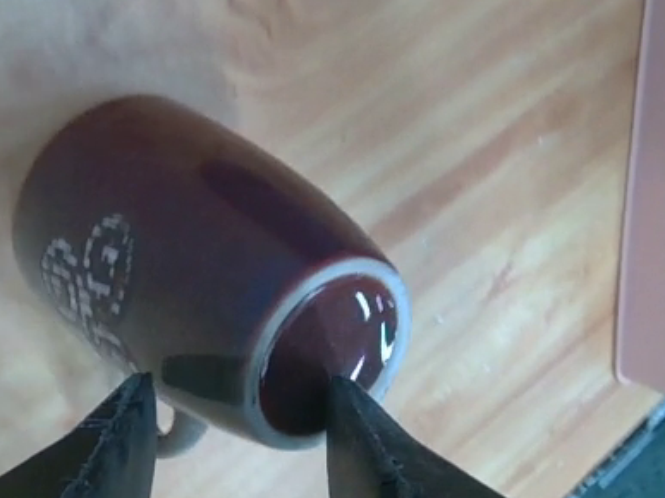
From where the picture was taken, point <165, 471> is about 10 inches away.
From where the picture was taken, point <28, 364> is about 8 inches away.
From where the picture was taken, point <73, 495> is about 3 inches away.
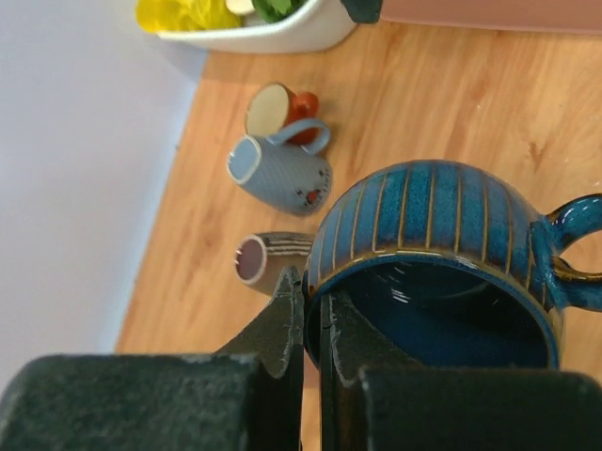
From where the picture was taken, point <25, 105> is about 20 inches away.
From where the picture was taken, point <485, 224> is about 4 inches away.
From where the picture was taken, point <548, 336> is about 4 inches away.
